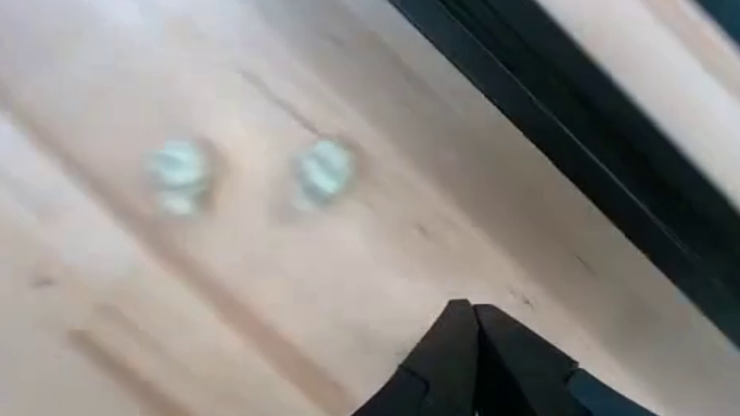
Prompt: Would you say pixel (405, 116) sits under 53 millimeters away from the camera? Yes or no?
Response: No

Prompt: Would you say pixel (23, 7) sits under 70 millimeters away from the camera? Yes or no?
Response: No

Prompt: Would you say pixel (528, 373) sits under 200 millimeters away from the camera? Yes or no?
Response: Yes

